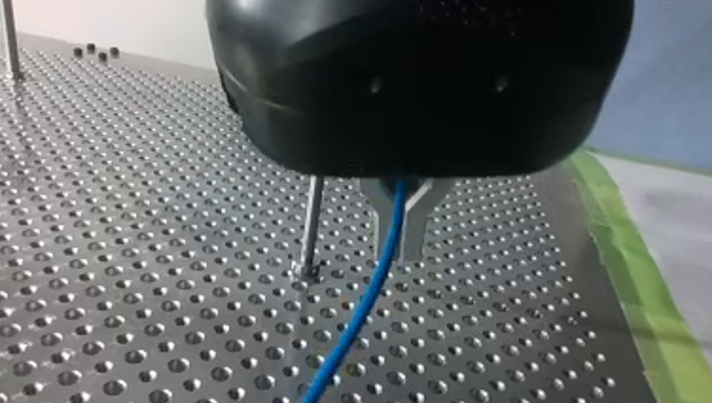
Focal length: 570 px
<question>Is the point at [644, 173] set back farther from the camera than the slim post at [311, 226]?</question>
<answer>yes</answer>
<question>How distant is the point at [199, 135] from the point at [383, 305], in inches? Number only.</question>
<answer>10.6</answer>
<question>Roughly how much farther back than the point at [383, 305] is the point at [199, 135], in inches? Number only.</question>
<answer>7.4</answer>
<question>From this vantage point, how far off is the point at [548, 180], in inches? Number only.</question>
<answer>21.7</answer>
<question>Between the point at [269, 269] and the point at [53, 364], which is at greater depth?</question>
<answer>point at [269, 269]</answer>
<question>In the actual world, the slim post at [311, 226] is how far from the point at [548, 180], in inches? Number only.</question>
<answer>12.0</answer>
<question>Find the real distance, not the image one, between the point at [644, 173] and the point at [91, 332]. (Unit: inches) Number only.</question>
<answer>22.5</answer>
